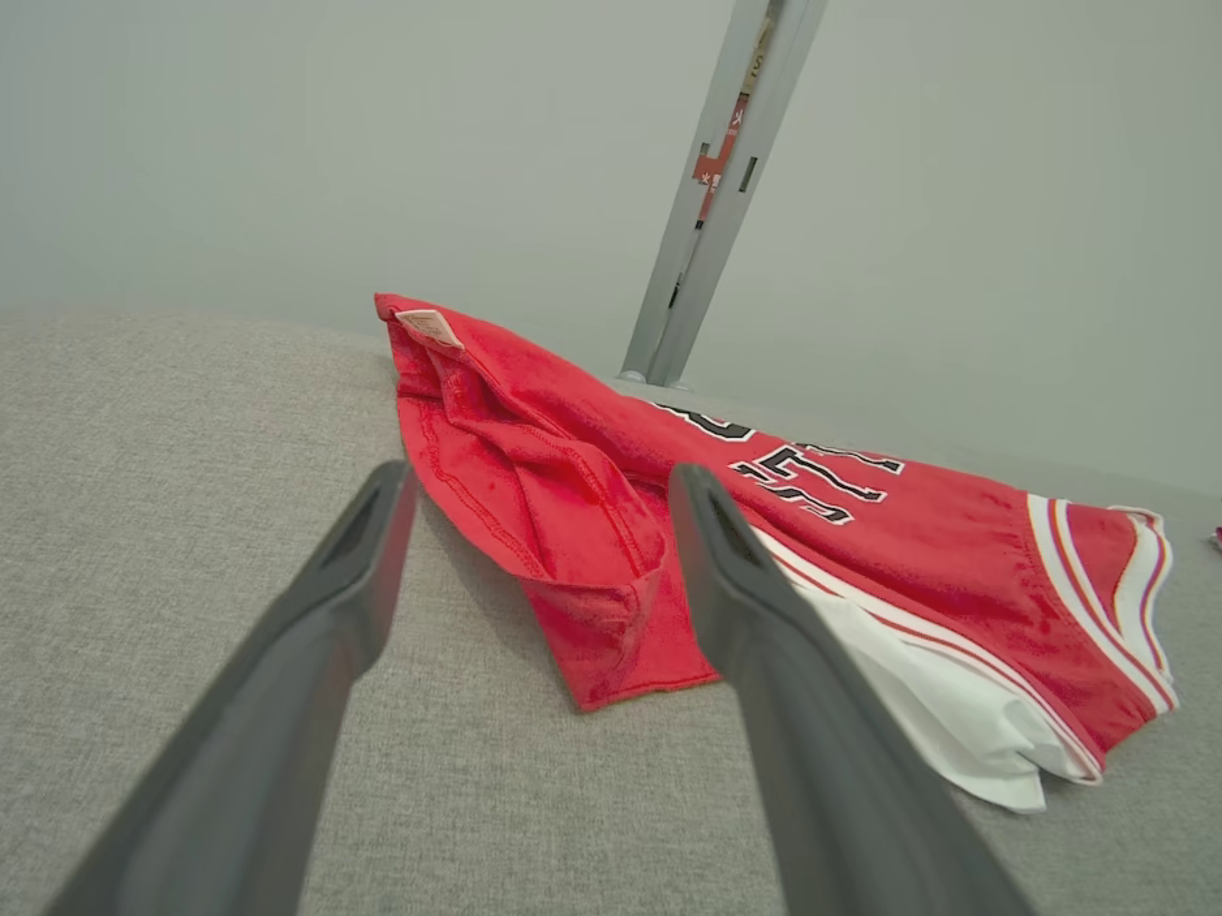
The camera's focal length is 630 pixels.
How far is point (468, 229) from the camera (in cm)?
66.4
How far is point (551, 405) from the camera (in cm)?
32.9
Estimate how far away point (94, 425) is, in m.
0.291
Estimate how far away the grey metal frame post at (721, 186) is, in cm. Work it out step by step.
Real size ≈ 7.7 cm
Edge pixels: (683, 173), (750, 197)
Size in the image = sqrt((750 - 683)^2 + (197 - 173)^2) = 71 px
Distance = focal length * real size / size in the image = 630 * 7.7 / 71 = 68.3 cm
